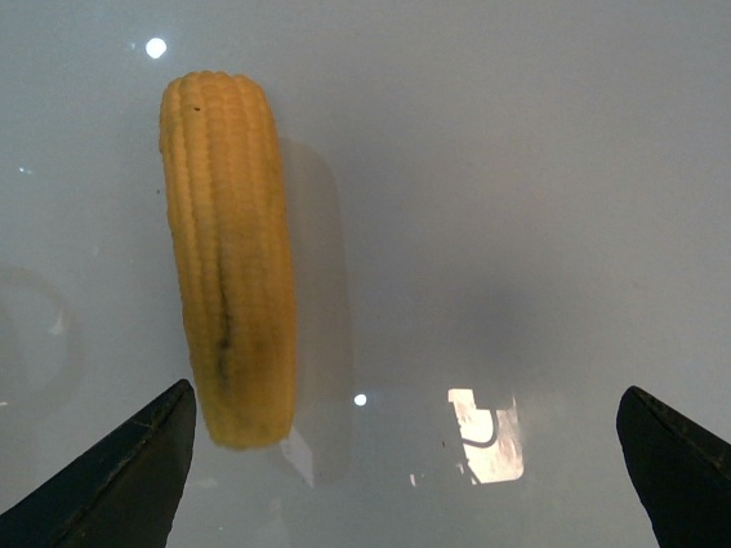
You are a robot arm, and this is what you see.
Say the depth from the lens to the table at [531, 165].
24.5 centimetres

